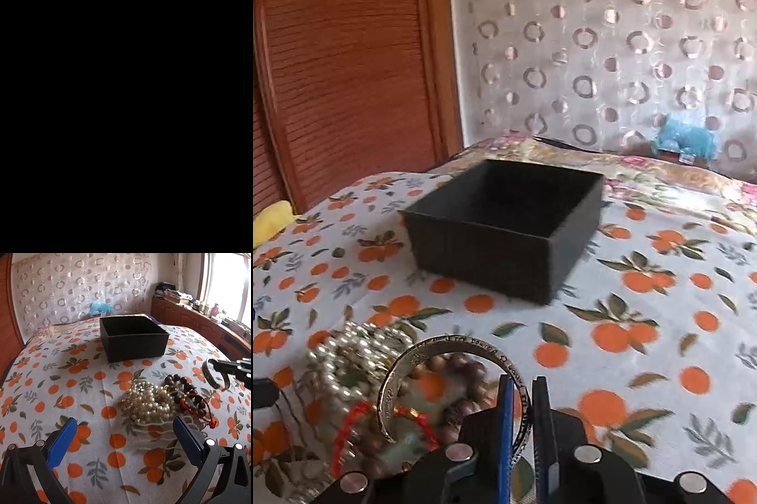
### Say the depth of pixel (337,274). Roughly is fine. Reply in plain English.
Roughly 30 cm from the viewpoint.

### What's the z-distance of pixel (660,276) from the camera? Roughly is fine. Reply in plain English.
It's about 26 cm away.

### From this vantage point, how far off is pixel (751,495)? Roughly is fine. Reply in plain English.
It's 10 cm away.

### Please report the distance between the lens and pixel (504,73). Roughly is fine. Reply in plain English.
It's roughly 204 cm from the lens.

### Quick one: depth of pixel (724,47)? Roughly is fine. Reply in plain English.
I'd say 133 cm.

